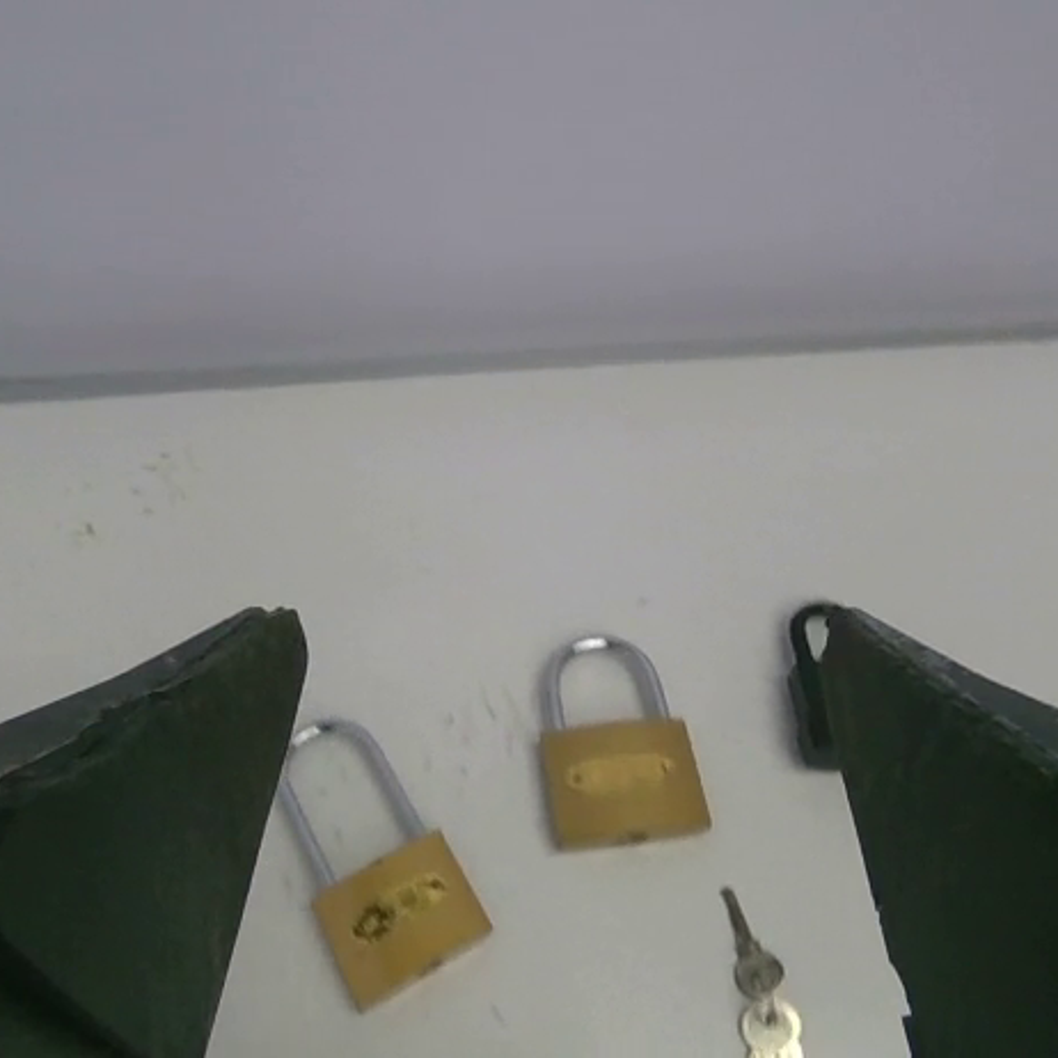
The way the key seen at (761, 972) must go, vertically in the frame, to land at the brass padlock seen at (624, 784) is up.
For it to be horizontally centred in the picture, the key would have to travel to the left.
